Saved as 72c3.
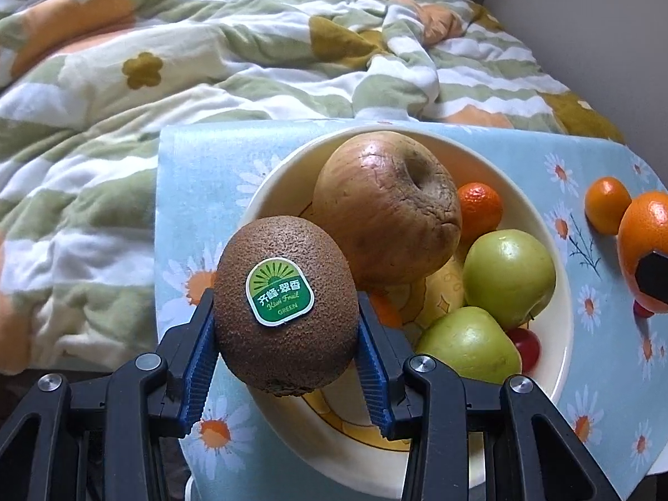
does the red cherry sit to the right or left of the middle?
right

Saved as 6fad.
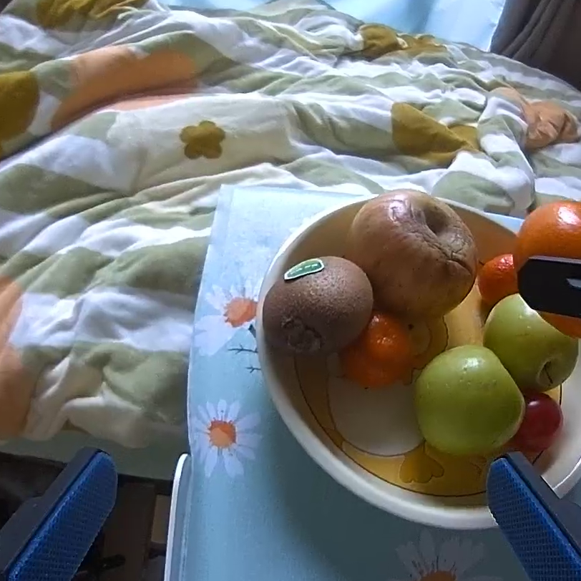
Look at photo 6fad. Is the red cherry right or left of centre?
right

